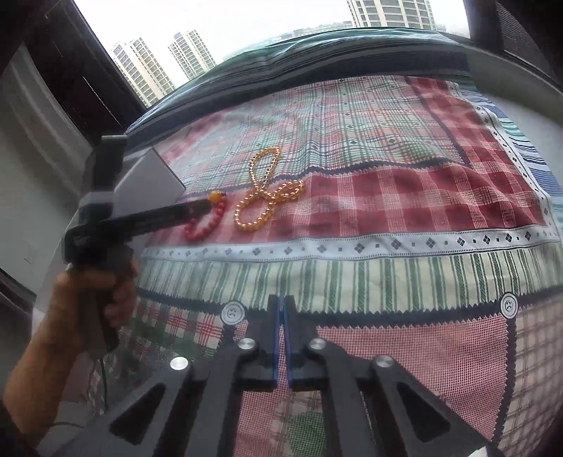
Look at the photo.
So how far away from us is the spot at 323,331 in this picture? Reply in plain English.
The depth at the spot at 323,331 is 14.6 cm.
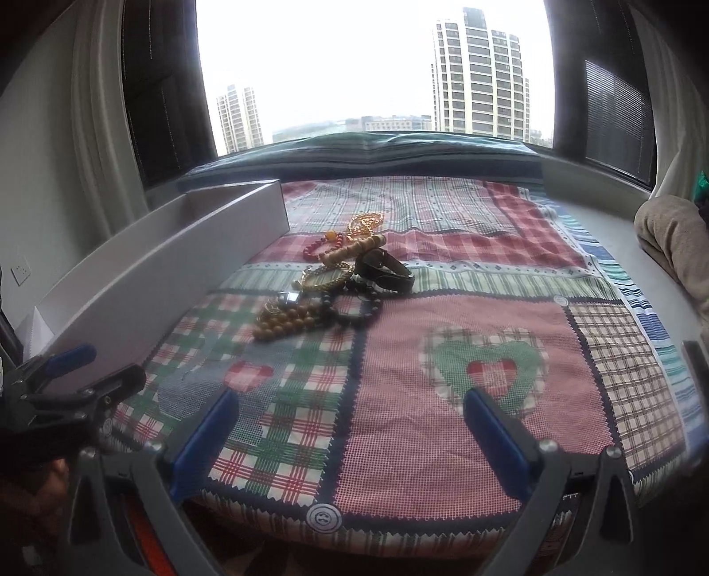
So how far away from us is the spot at 382,367 in this picture? Reply in plain English.
The depth at the spot at 382,367 is 22.7 cm.
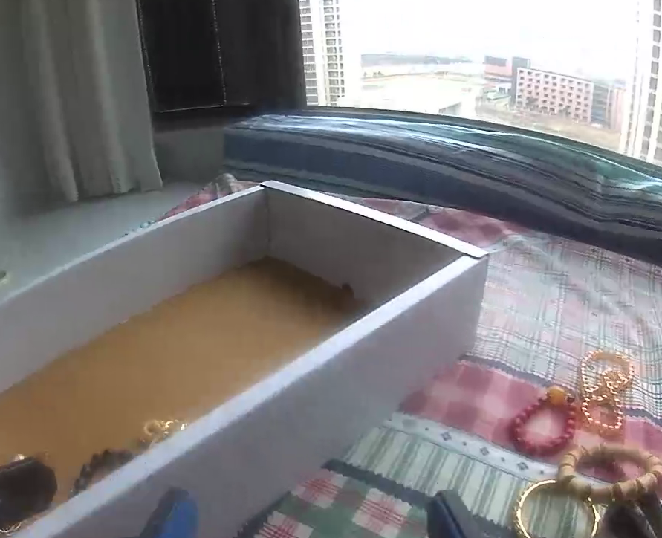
So how far away from us is the spot at 362,472 in this picture? Reply in plain English.
The depth at the spot at 362,472 is 30.0 cm.
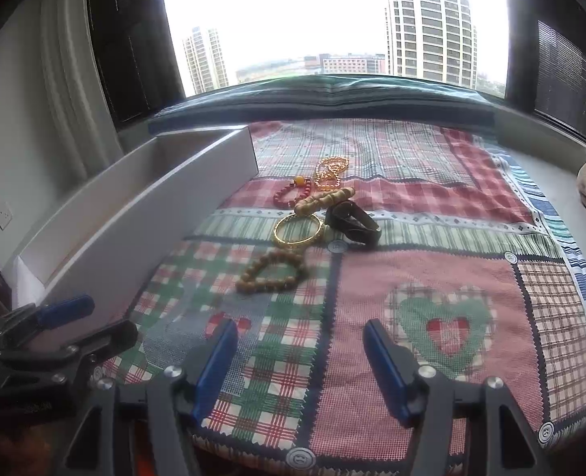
So how far away from us is the spot at 151,68 in this picture? Reply in plain English.
The depth at the spot at 151,68 is 74.7 cm.
